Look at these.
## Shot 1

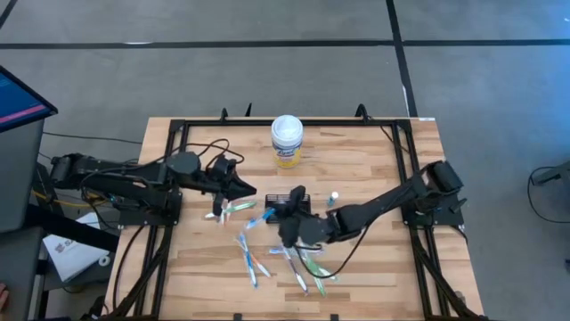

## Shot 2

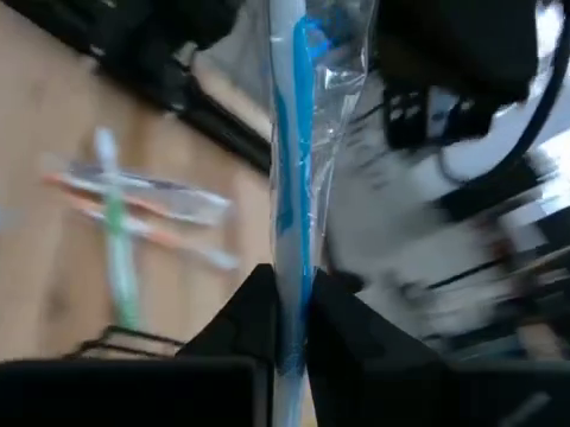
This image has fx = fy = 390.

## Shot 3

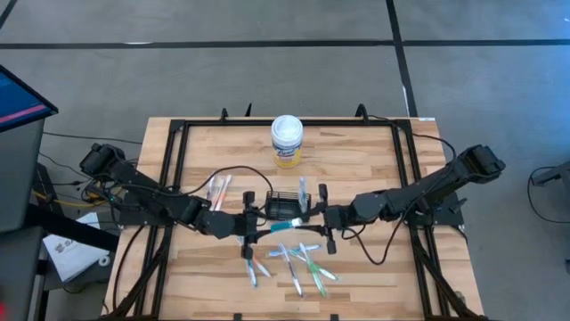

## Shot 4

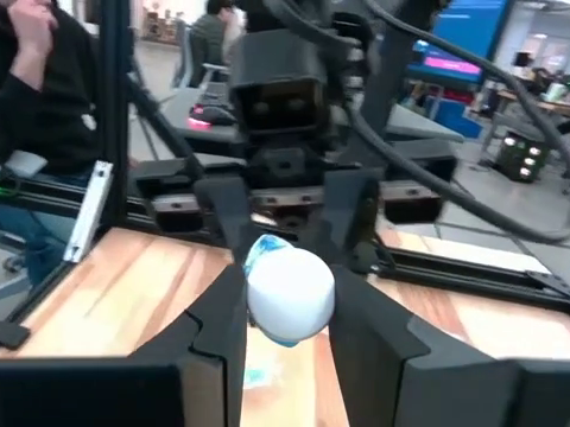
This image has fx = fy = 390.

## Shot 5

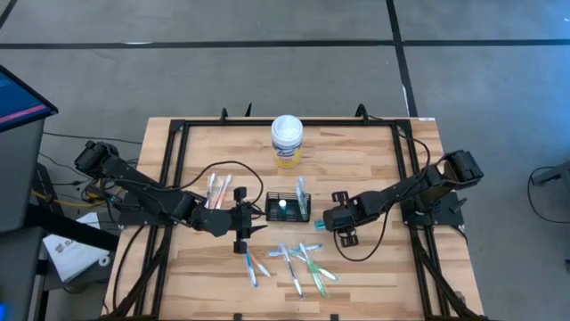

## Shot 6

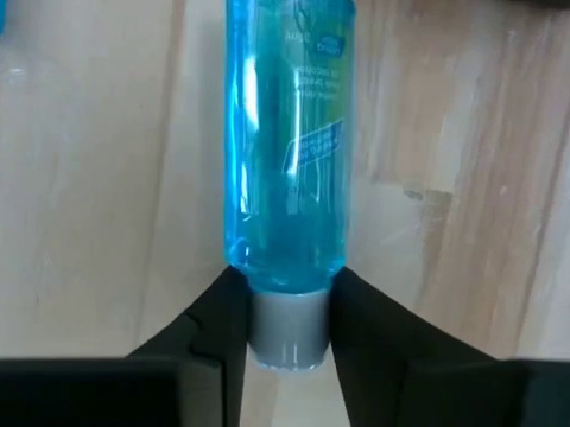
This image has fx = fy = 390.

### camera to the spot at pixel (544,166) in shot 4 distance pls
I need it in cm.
The depth is 472.0 cm.

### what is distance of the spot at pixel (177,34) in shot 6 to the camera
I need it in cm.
Close to 9.9 cm.

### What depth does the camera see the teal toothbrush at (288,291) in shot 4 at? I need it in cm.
Roughly 9.4 cm.

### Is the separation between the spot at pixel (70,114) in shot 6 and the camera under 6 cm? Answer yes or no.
no

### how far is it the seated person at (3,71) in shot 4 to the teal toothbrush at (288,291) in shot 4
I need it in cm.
I get 76.8 cm.

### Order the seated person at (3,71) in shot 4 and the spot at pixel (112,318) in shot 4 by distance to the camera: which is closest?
The spot at pixel (112,318) in shot 4, I think.

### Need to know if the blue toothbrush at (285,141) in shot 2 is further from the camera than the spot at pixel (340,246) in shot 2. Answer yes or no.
no

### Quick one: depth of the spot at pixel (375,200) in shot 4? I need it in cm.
Looks like 20.9 cm.

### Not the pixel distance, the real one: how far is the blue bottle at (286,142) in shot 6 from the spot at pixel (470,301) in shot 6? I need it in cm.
Just about 8.3 cm.

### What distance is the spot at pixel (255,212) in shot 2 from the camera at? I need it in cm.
Roughly 53.3 cm.

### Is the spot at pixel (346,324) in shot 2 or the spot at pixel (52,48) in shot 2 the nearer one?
It's the spot at pixel (346,324) in shot 2.

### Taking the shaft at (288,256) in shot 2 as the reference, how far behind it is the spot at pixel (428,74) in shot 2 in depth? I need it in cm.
The gap is 5.7 cm.

